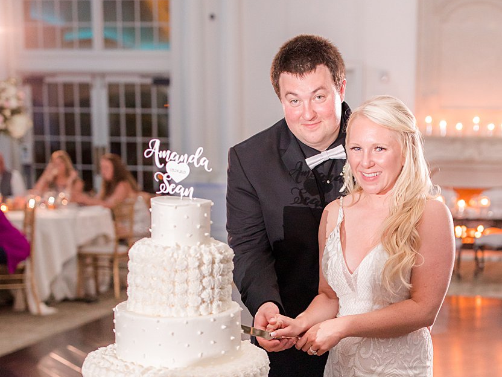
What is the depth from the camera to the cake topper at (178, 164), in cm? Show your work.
Opposite edges: (145, 157), (207, 158)
True size across the view ≈ 16.6 cm
Size in the image = sqrt((207 - 145)^2 + (158 - 157)^2) = 62 px
Focal length ≈ 820 px
Distance from the camera = focal length * true size / size in the image = 820 * 16.6 / 62 = 219.5 cm
